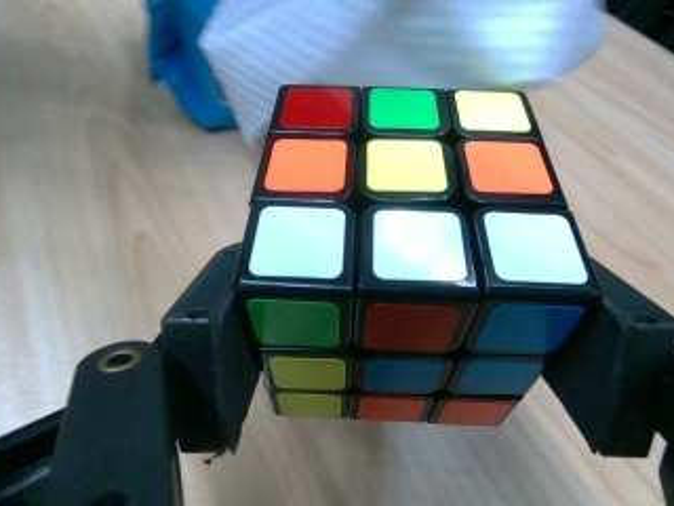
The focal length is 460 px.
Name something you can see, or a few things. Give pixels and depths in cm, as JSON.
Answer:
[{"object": "puzzle cube", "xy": [411, 262], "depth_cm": 6.9}]

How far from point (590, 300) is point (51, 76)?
293 mm

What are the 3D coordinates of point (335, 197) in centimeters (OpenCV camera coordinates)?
(0.0, -0.9, 7.6)

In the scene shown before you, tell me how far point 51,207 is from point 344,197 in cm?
17.7

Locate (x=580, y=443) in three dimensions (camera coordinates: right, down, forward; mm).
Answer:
(90, 71, 166)

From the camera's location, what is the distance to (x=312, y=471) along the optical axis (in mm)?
149

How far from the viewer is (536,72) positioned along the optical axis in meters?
0.11

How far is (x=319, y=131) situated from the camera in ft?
0.27

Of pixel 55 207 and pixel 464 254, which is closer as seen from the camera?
pixel 464 254

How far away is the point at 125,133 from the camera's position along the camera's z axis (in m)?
0.24

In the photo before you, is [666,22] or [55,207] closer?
[55,207]

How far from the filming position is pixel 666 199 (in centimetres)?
26.8

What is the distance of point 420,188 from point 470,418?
0.06 m

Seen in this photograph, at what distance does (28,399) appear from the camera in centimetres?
15.1

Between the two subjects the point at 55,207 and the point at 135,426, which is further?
the point at 55,207

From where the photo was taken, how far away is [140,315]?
17.5cm

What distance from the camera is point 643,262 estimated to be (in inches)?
9.09
